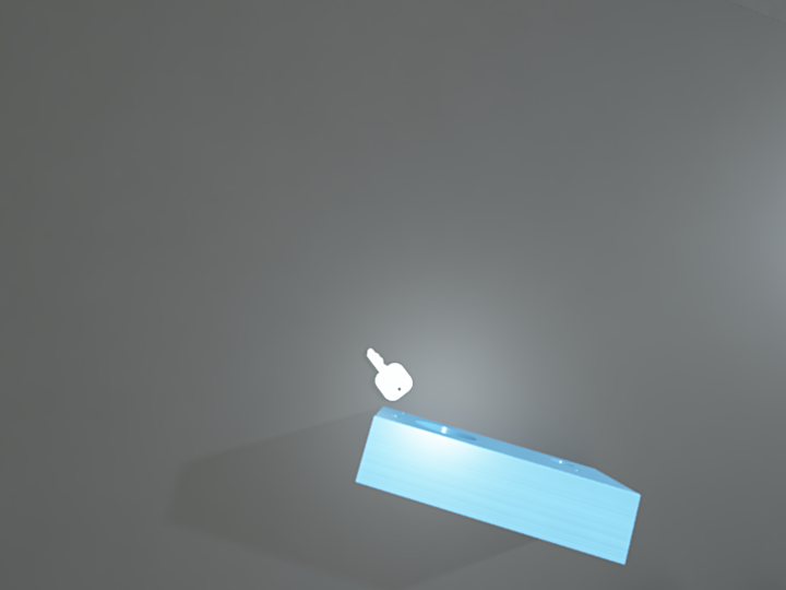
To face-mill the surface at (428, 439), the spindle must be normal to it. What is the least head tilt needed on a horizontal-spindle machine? 89°
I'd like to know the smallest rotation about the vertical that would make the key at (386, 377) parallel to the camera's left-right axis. 52°
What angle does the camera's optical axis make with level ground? 82°
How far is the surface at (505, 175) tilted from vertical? 90°
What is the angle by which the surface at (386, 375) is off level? 1°
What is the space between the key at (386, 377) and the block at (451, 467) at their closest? 0.3 inches
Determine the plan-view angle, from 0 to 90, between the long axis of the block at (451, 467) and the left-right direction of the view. 16°
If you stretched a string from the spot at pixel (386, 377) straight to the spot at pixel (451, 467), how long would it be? 4.5 inches
